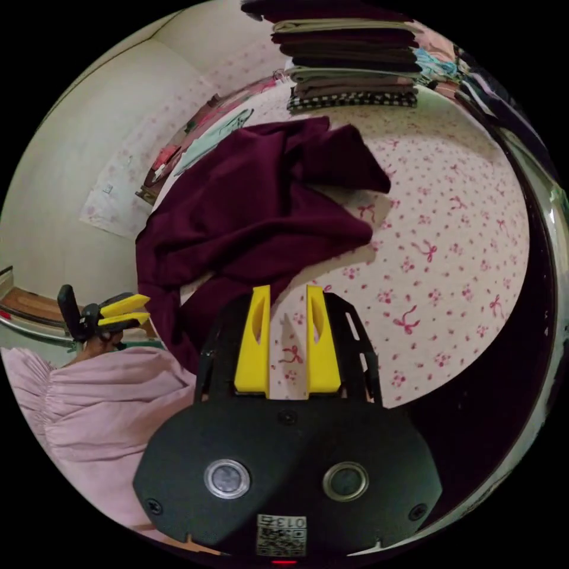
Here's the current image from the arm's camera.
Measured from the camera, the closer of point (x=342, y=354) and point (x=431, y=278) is point (x=342, y=354).
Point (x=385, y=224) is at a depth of 17.6 centimeters.
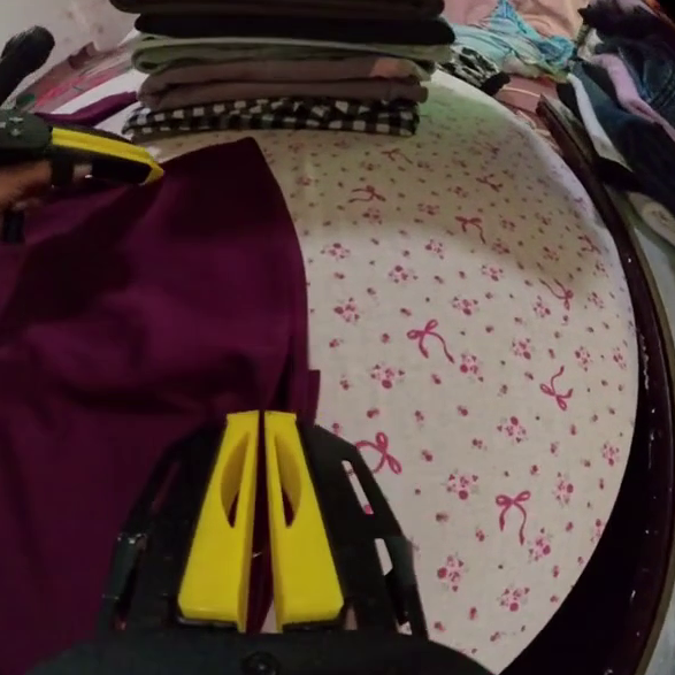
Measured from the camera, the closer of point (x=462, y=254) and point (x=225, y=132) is point (x=462, y=254).
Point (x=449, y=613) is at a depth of 12.9 centimeters.
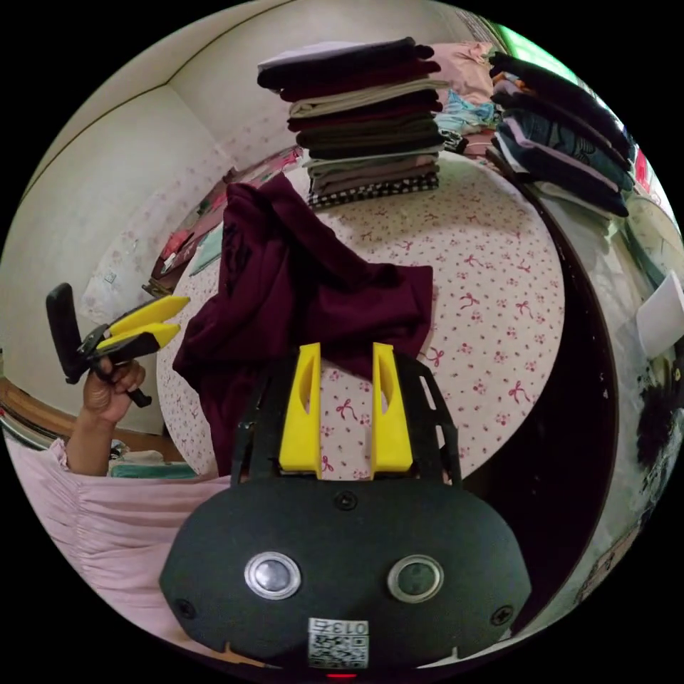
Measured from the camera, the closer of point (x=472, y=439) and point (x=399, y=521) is point (x=399, y=521).
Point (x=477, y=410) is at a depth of 20.4 centimeters.
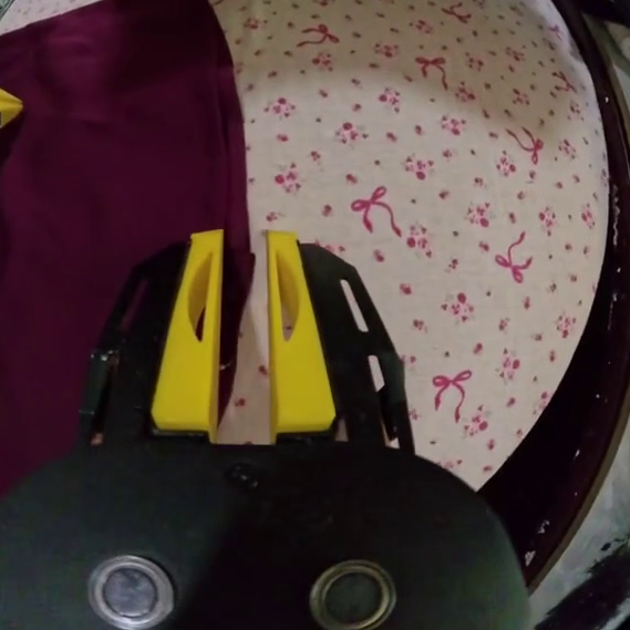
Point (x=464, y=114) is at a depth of 17.8 centimeters.
